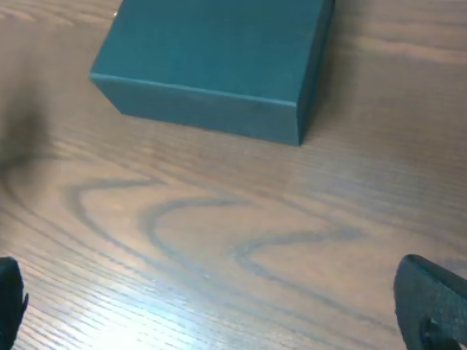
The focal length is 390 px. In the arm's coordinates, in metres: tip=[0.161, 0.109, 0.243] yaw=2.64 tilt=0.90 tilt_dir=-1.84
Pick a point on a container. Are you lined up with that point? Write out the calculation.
Container: pixel (224, 35)
Going straight down, the gripper lands at: (289, 315)
Error right in the picture ≈ -0.031 m
Error up in the picture ≈ 0.228 m
Picture right, in the arm's axes = (cos(yaw), sin(yaw)) = (cos(2.64), sin(2.64)) = (-0.877, 0.481)
Picture up, in the arm's axes = (-sin(yaw), cos(yaw)) = (-0.481, -0.877)
Move = error right × picture right + error up × picture up = -0.031 × (-0.877, 0.481) + 0.228 × (-0.481, -0.877) = (-0.082, -0.215) m
Goal = tip + move = (0.161, 0.109) + (-0.082, -0.215) = (0.079, -0.106) m
Distance to move = √((-0.082)² + (-0.215)²) = 0.230 m
Lined up (within 0.02 m)? 0.230 ≥ 0.02, so no
